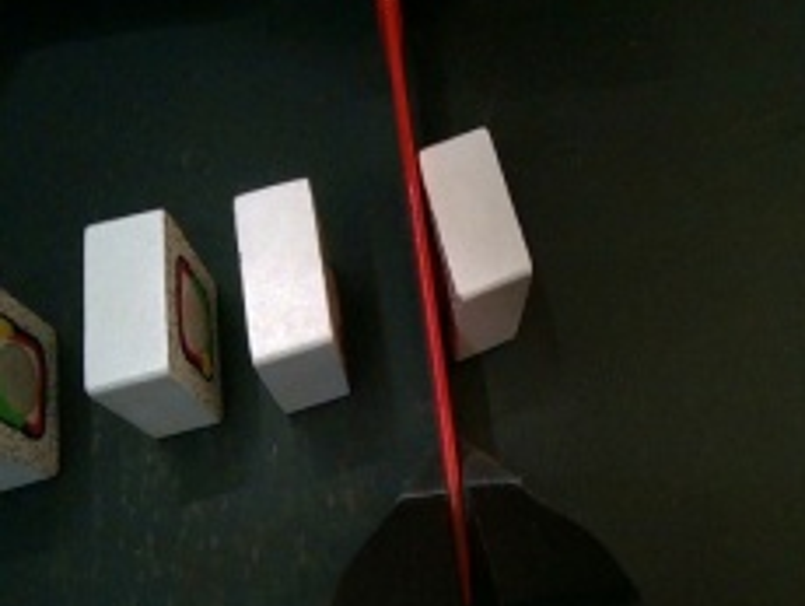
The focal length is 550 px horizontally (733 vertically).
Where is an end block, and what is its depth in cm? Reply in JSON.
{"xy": [474, 239], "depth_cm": 14.2}
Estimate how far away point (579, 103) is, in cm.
20.0
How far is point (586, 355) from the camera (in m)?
0.177
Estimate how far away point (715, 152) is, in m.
0.195
